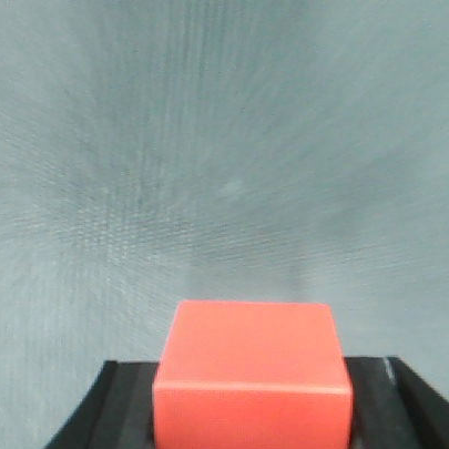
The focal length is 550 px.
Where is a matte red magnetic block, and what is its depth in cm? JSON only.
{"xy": [253, 396], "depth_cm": 9.3}
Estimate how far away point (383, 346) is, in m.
0.19
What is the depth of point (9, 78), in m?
0.17
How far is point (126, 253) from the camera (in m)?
0.18
